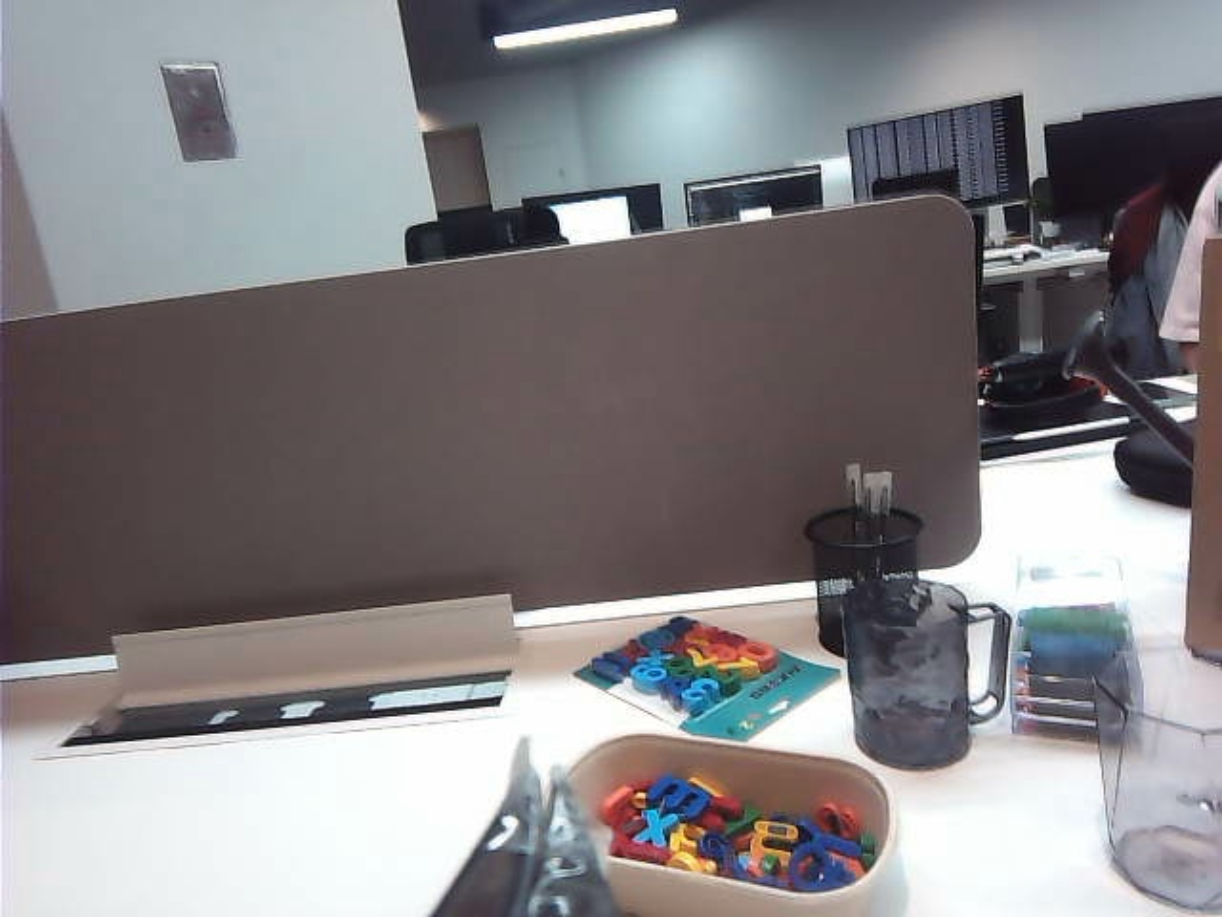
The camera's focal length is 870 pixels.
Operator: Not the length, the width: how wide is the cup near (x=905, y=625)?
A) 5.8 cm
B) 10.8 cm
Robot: B
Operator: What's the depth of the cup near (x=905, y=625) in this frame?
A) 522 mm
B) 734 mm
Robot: A
